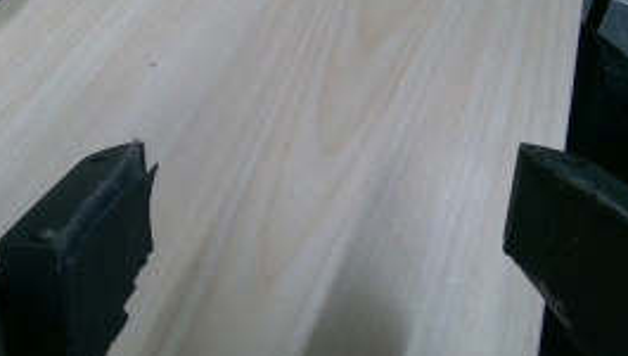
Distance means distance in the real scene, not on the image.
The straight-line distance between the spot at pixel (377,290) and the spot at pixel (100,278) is 7.5 cm.
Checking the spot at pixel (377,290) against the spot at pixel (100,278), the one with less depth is the spot at pixel (100,278).
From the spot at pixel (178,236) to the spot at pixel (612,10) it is 130.8 cm.
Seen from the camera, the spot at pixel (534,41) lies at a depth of 18.1 cm.
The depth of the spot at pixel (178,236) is 12.5 cm.
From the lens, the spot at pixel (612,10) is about 115.9 cm away.
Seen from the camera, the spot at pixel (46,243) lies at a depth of 6.1 cm.
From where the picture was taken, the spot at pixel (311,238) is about 13.2 cm away.
